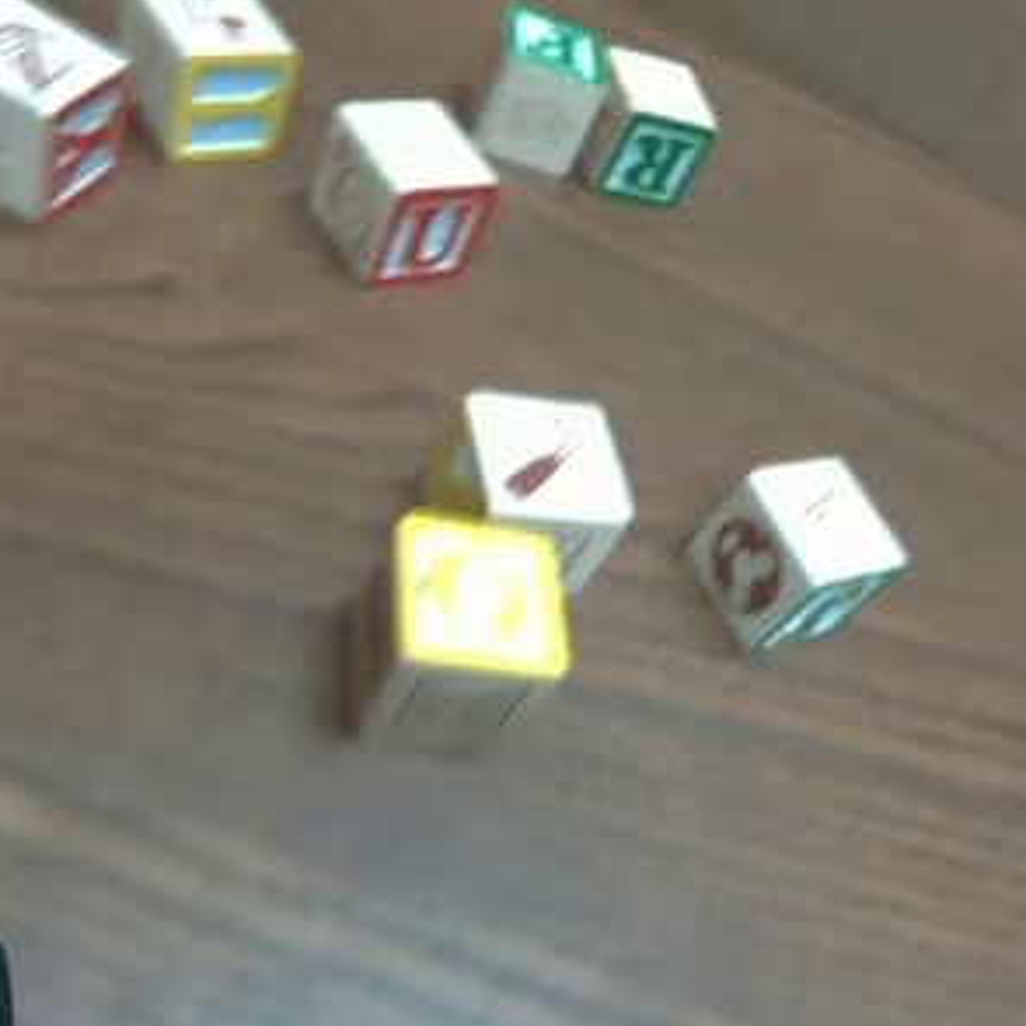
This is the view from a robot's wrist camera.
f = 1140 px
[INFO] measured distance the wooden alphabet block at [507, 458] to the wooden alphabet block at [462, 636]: 44 mm
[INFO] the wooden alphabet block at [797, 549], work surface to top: 30 mm
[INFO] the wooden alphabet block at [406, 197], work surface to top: 31 mm
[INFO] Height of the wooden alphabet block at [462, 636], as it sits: 31 mm
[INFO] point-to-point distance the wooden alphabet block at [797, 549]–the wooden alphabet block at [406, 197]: 118 mm
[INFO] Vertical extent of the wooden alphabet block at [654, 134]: 31 mm
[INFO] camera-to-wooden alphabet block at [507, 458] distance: 219 mm
